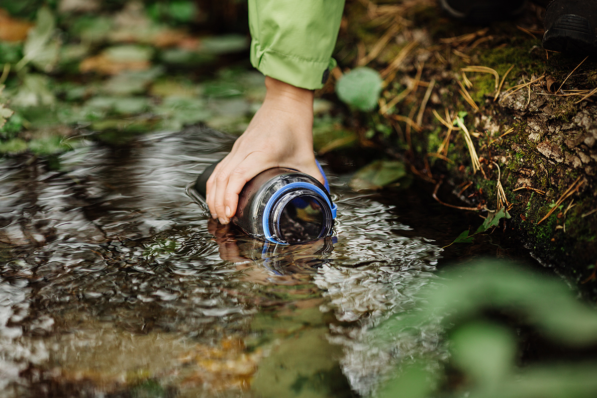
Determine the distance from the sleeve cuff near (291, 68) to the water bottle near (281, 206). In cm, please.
Just about 16.4 cm.
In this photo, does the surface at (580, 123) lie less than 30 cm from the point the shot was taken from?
no
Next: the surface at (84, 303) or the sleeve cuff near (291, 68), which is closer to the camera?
The surface at (84, 303) is nearer.
